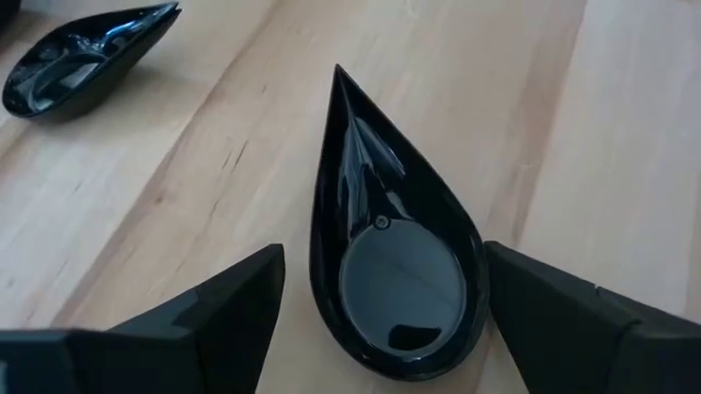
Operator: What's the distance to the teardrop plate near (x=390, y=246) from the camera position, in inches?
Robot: 4.4 in.
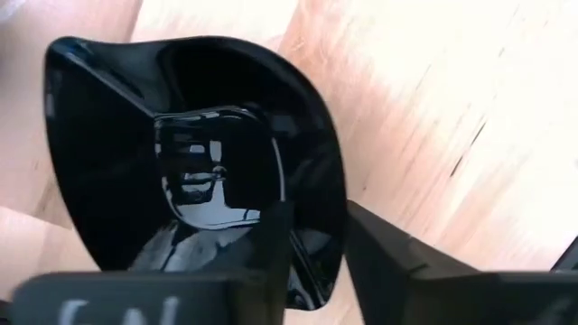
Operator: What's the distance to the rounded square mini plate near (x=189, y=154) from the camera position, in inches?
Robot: 4.0 in.
